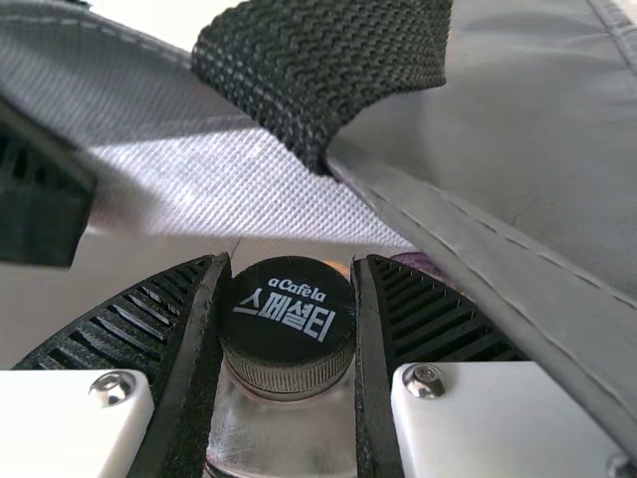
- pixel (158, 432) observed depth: 0.062 m
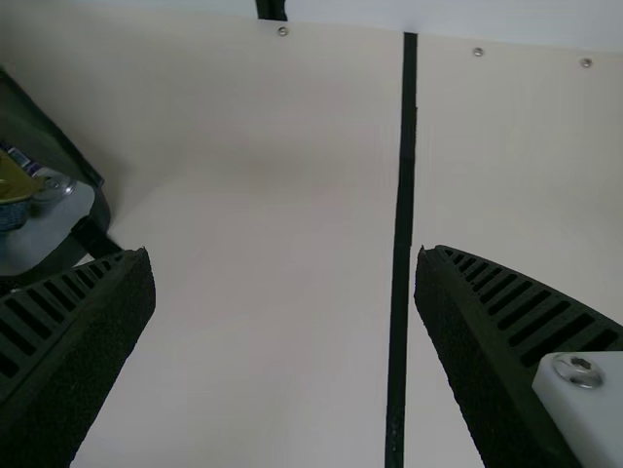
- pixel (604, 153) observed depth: 0.450 m
